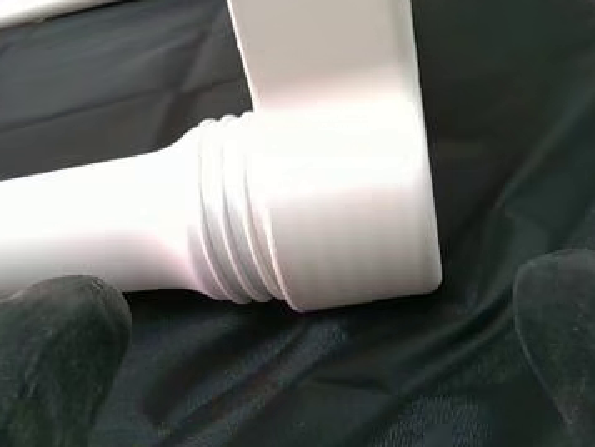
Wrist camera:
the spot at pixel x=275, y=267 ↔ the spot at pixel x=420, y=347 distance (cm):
4
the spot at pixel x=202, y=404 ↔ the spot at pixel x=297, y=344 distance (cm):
3
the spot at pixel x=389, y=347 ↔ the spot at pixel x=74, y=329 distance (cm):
10
